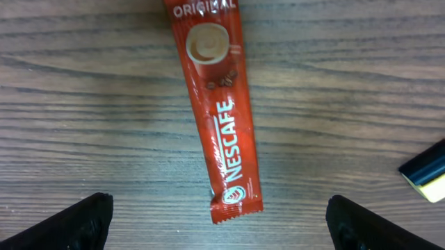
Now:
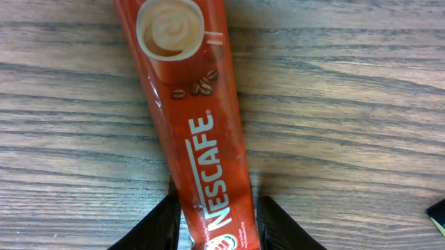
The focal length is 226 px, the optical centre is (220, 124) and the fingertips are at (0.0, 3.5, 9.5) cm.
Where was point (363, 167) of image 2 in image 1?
[348, 137]
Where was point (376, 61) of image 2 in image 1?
[353, 60]
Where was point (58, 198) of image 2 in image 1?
[111, 163]
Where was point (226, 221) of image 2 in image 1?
[238, 176]
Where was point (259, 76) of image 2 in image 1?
[271, 74]
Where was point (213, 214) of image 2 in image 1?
[230, 170]
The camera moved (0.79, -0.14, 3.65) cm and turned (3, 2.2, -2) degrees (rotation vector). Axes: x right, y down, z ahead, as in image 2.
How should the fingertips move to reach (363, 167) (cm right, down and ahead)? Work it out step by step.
Match in image 1: (348, 137)
Lens distortion: small
Without the rotation = (348, 137) rotated by (-3, -2.2, 2) degrees = (337, 153)
Parallax in x = 337 − 363 = -26 px
Pixels from centre = 337 − 220 = 117 px
Depth = (focal length × move right − pixels from centre × move ahead) / parallax = (226 × 0.79 − 117 × 3.65) / (-26) = (178.54 − 427.05) / (-26) = -248.51 / (-26) = 9.6 cm
Right of the camera = (x − centre x) × depth / focal length = (363 − 220) × 9.6 / 226 = 6.1 cm
Down from the camera = (y − centre y) × depth / focal length = (167 − 124) × 9.6 / 226 = 1.8 cm
From the fingertips = (right, down, depth) − fingertips = (6.1, 1.8, 9.6) − (0.0, 3.5, 9.5) = (6.1, -1.7, 0.1) cm
Between the fingers? no
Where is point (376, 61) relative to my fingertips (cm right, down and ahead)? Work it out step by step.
Match in image 1: (353, 60)
Lens distortion: small
Without the rotation = (353, 60) rotated by (-3, -2.2, 2) degrees = (342, 78)
Parallax in x = 342 − 376 = -34 px
Pixels from centre = 342 − 220 = 122 px
Depth = (focal length × move right − pixels from centre × move ahead) / parallax = (226 × 0.79 − 122 × 3.65) / (-34) = (178.54 − 445.3) / (-34) = -266.76 / (-34) = 7.8 cm
Right of the camera = (x − centre x) × depth / focal length = (376 − 220) × 7.8 / 226 = 5.4 cm
Down from the camera = (y − centre y) × depth / focal length = (61 − 124) × 7.8 / 226 = -2.2 cm
From the fingertips = (right, down, depth) − fingertips = (5.4, -2.2, 7.8) − (0.0, 3.5, 9.5) = (5.4, -5.7, -1.7) cm
Between the fingers? no
